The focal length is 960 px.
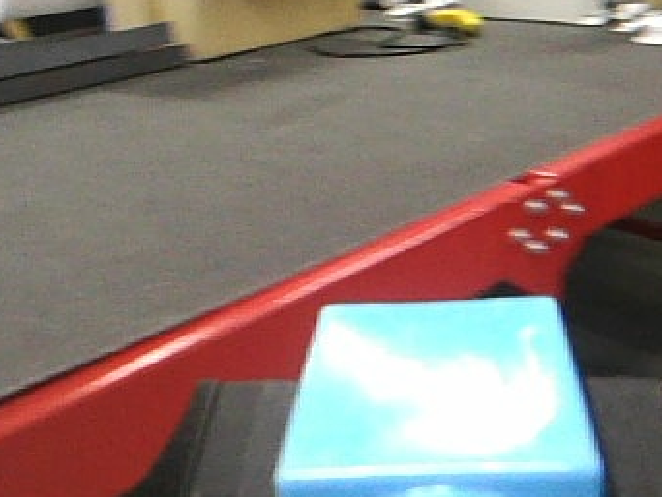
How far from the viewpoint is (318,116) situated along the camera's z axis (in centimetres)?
136.4

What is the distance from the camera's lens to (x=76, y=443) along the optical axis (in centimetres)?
72.4

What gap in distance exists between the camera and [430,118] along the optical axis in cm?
131.2

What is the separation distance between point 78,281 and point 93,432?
0.694 ft

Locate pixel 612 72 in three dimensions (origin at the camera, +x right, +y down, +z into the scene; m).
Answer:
(0.447, -0.280, 1.485)

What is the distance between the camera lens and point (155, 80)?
165.2 cm

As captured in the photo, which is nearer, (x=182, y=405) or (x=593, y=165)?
(x=182, y=405)

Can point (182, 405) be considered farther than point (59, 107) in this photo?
No

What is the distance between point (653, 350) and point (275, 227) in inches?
55.58

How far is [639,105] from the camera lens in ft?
4.25

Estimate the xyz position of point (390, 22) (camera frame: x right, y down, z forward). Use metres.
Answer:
(0.123, -0.476, 1.999)

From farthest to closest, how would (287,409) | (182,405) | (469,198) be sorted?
(469,198) → (182,405) → (287,409)

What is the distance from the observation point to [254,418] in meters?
0.11

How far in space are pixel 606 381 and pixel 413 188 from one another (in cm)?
95.8

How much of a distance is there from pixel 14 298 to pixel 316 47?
3.405 ft

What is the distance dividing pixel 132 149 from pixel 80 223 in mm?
256

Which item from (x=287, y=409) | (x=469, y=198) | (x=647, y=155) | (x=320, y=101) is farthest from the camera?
(x=320, y=101)

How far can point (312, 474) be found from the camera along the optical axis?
0.10m

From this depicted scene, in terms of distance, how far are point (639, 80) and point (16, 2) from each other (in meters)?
1.25

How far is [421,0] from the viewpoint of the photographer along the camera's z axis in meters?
2.19

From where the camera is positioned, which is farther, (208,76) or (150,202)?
(208,76)

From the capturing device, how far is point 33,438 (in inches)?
27.47

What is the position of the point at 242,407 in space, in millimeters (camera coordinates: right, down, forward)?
(-10, 18, 115)
